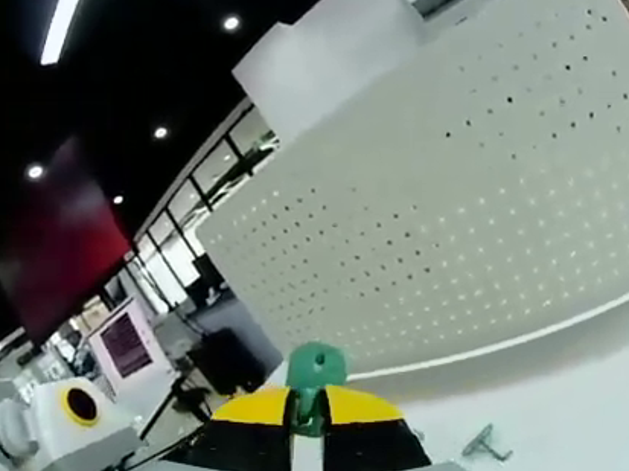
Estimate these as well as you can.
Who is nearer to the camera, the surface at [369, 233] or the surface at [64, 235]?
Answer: the surface at [369, 233]
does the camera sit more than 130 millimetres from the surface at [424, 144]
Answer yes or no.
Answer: yes
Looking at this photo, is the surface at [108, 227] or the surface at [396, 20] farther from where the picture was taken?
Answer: the surface at [396, 20]
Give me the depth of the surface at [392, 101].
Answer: approximately 313 millimetres
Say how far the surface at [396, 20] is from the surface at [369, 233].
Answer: approximately 2604 millimetres
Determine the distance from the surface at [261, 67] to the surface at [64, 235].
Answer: approximately 2641 millimetres
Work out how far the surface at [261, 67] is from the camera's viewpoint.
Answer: approximately 2731 millimetres
